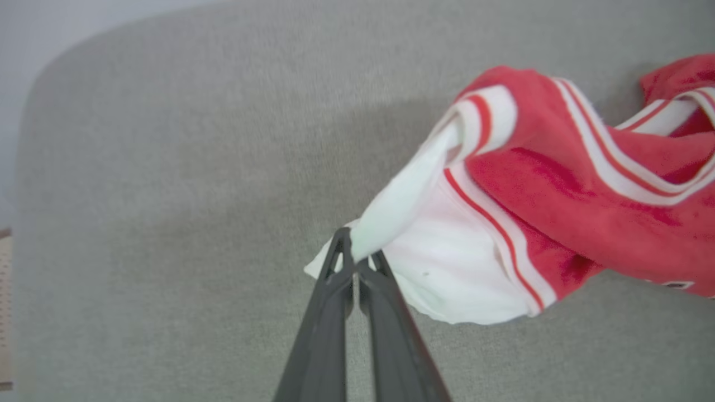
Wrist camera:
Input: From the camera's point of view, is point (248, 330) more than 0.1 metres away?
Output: yes
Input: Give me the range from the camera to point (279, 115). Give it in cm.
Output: approximately 24.3 centimetres
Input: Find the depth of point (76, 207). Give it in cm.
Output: approximately 23.0 centimetres
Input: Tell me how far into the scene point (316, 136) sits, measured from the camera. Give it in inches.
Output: approximately 9.4 inches
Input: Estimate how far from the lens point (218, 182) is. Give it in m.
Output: approximately 0.231 metres
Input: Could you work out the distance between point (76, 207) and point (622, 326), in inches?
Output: approximately 18.3 inches
